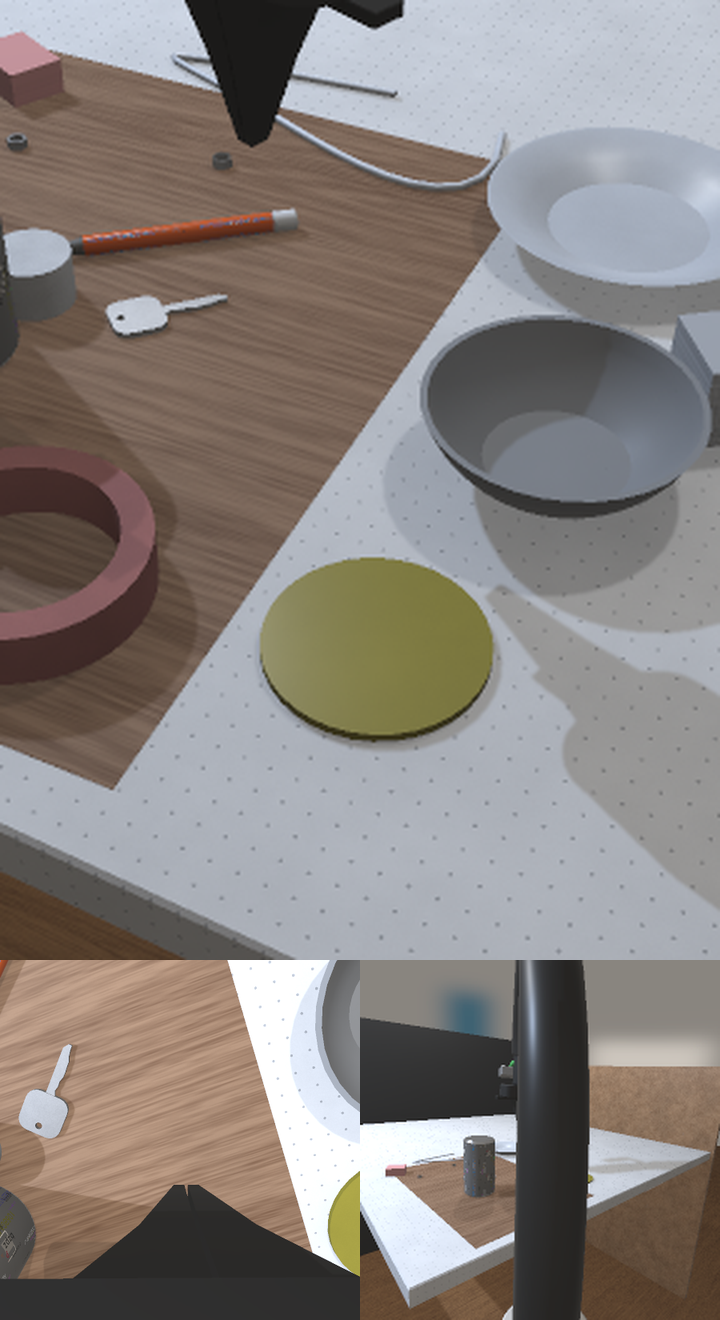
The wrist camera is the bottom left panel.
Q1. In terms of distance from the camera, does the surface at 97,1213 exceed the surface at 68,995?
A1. yes

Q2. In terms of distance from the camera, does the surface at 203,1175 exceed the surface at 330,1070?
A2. yes

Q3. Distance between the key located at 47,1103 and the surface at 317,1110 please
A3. 154 millimetres

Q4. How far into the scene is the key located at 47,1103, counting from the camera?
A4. 248 millimetres

